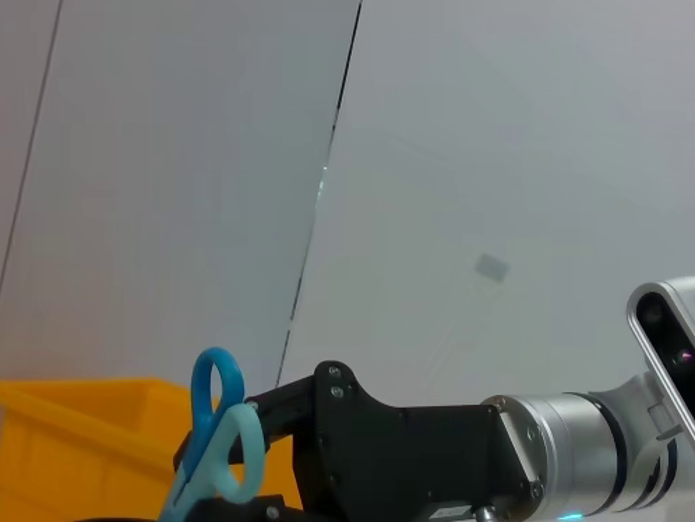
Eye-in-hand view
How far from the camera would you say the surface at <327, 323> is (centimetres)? The surface at <327, 323> sits about 90.1 centimetres away.
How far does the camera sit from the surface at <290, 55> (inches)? Depth: 31.6 inches.
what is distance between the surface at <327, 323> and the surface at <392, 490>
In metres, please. approx 0.610 metres
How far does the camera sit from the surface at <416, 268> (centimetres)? Its depth is about 87.4 centimetres.
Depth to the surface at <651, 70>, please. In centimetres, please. I'd say 81.4 centimetres.
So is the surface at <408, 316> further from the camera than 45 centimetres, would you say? Yes.
